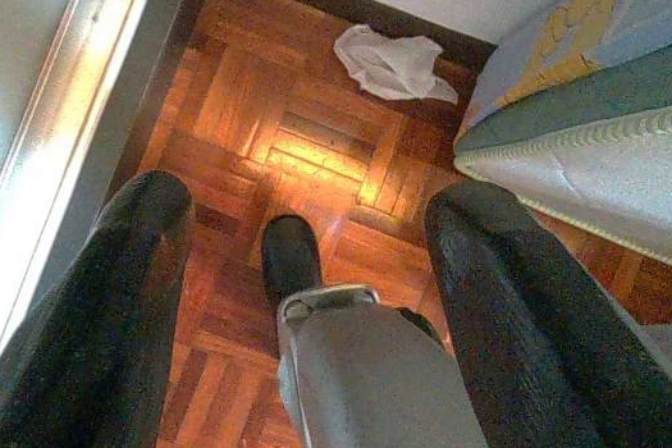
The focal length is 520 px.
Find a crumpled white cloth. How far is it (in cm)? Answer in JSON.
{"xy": [394, 64], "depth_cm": 66.2}
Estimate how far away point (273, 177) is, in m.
0.678
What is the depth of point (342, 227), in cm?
67.6
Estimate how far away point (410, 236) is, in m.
0.675
